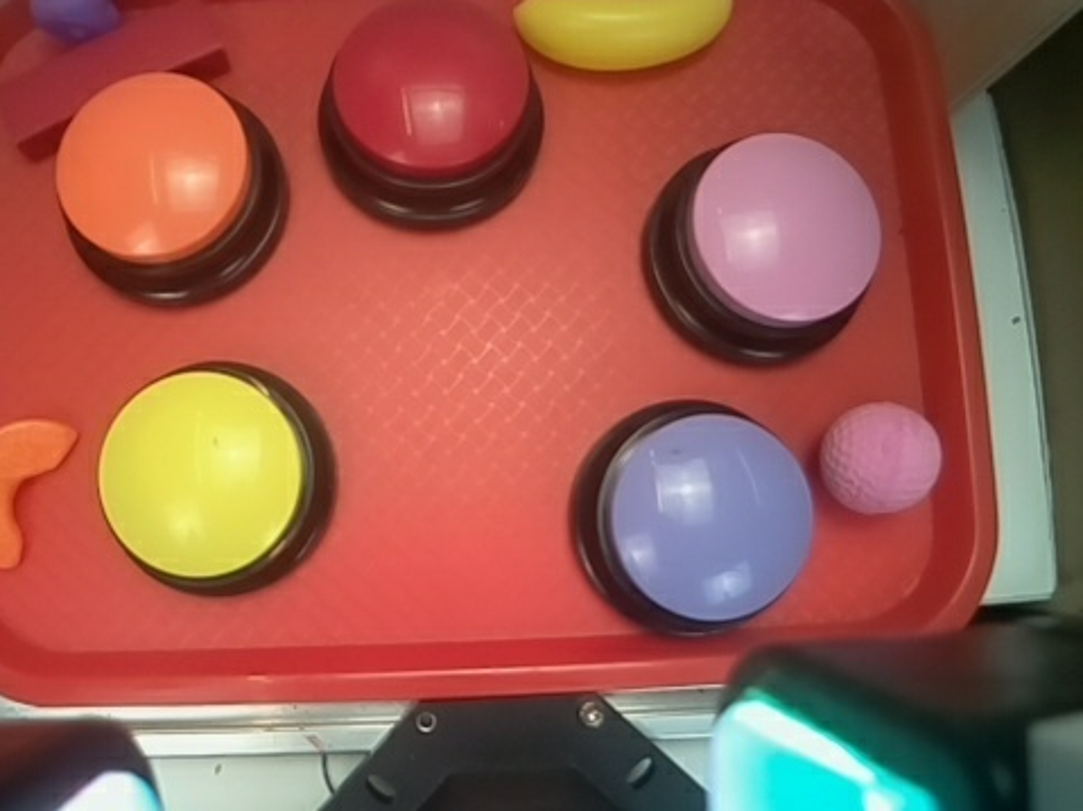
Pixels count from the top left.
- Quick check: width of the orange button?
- Approx. 6.9 cm.
